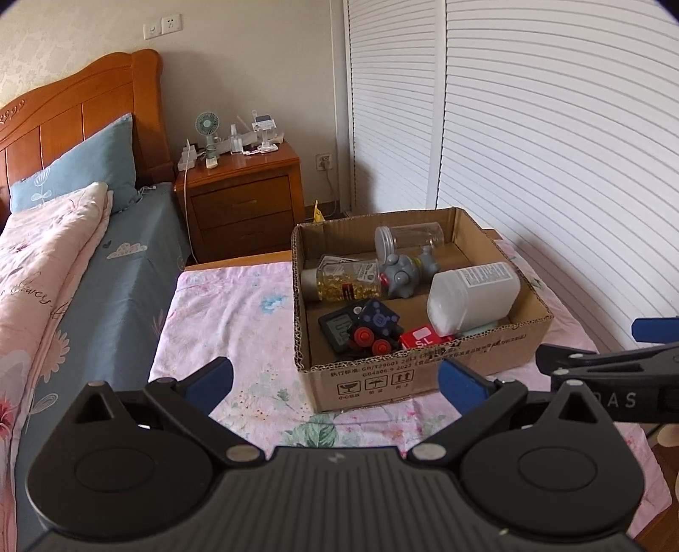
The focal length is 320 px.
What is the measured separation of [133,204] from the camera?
95.3 cm

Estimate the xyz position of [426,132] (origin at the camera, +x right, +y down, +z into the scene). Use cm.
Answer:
(26.2, -44.8, 82.1)

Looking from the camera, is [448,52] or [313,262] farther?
[448,52]

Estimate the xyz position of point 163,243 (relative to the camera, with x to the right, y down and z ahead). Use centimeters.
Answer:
(-52.0, -12.5, 84.3)

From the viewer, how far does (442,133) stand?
727 mm

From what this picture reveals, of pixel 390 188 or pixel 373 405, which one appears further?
pixel 390 188

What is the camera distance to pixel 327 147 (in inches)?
58.54

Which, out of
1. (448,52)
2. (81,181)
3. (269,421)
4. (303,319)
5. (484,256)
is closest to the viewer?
(269,421)

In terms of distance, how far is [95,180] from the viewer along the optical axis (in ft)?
2.752

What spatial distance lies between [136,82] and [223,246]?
816mm

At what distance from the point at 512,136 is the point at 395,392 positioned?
0.545 meters

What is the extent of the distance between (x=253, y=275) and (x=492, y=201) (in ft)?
1.756

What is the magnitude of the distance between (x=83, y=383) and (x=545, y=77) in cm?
97.2

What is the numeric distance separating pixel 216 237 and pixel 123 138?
0.564 m

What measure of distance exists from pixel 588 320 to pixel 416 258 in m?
0.376

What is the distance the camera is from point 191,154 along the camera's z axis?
109.2cm

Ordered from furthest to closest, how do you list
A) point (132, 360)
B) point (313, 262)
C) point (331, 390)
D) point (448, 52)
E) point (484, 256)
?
point (448, 52), point (132, 360), point (313, 262), point (484, 256), point (331, 390)

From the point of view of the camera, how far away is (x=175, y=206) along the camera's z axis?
1.051m

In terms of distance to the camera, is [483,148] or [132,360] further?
[483,148]

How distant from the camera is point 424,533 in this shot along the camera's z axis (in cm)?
3.8

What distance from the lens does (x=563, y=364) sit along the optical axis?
12.6 centimetres

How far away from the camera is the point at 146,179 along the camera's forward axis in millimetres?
1063

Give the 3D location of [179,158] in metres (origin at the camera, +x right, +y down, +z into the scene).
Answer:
(-0.700, -0.568, 1.206)
